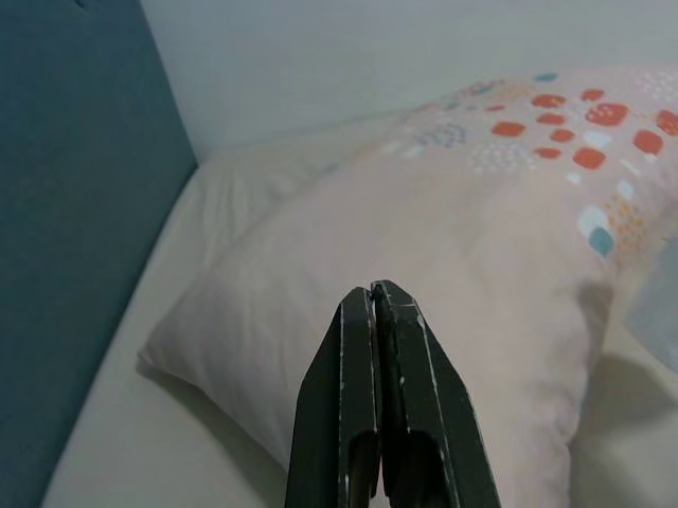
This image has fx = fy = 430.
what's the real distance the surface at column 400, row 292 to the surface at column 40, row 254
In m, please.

0.422 m

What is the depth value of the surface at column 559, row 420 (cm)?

Depth: 24.7 cm.

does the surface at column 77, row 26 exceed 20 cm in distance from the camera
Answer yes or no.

yes

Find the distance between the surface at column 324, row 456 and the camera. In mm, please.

That's 64 mm.

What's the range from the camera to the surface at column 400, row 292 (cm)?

Roughly 9.3 cm.

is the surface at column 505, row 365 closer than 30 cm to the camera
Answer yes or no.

yes

